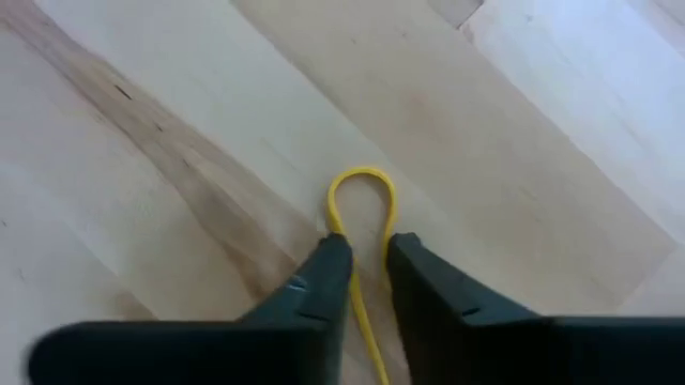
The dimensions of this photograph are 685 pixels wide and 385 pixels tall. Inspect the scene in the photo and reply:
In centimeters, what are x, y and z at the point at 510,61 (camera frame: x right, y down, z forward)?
(5.2, -4.0, 10.6)

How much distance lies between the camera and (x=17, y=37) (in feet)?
0.362

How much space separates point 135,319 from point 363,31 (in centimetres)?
11.5

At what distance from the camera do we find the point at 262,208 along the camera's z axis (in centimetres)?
10.8

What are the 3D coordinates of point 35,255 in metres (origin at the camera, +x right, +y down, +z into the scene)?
(-0.097, 0.020, 0.110)

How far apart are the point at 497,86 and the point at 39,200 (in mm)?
148

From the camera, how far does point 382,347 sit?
0.350 feet

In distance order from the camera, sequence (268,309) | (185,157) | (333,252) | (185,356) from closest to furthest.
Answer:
(185,356) < (268,309) < (333,252) < (185,157)

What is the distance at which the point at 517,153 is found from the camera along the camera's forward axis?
4.17 inches

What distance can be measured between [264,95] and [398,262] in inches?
2.53

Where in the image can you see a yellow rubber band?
(362, 187)

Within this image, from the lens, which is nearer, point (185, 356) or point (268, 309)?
point (185, 356)

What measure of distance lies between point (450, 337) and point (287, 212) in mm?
60

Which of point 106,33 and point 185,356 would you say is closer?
point 185,356

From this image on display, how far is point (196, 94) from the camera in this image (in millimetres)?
109

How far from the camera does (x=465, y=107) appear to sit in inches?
4.19

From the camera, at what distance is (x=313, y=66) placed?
10.8cm

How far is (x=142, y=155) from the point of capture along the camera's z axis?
0.358 feet
